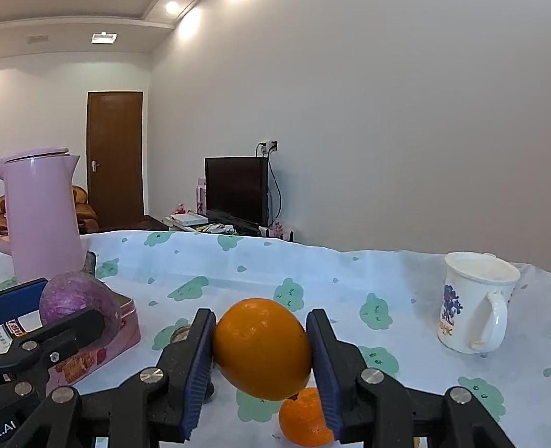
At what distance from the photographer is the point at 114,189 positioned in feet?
13.114

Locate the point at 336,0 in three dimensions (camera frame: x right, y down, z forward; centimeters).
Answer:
(36.9, -130.4, 139.4)

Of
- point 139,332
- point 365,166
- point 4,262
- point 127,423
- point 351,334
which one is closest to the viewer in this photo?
point 127,423

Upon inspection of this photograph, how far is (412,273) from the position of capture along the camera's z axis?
1.318 feet

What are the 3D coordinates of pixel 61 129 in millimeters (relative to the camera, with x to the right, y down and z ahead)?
(-2981, -1382, 3345)

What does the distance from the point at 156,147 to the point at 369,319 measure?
13.192ft

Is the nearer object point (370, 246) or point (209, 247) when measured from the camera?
point (209, 247)

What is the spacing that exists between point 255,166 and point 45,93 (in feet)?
11.915

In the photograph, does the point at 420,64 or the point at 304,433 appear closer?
the point at 304,433

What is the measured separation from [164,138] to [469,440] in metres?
3.886

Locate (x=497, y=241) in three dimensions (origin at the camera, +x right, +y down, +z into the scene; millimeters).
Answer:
(888, 58, 976)

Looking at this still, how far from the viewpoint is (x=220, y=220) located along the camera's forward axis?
7.581 ft

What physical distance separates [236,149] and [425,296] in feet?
6.908

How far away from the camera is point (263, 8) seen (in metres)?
1.868

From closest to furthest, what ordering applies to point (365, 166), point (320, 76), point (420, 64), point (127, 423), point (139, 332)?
1. point (127, 423)
2. point (139, 332)
3. point (420, 64)
4. point (365, 166)
5. point (320, 76)

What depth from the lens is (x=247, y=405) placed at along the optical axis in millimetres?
215

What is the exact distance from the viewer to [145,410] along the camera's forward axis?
0.193ft

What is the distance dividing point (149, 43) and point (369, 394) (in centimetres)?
478.2

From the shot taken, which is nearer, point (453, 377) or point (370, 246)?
point (453, 377)

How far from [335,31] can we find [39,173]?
64.96 inches

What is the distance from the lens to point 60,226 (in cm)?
39.6

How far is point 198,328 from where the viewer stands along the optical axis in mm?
100

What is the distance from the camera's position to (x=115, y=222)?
4066mm
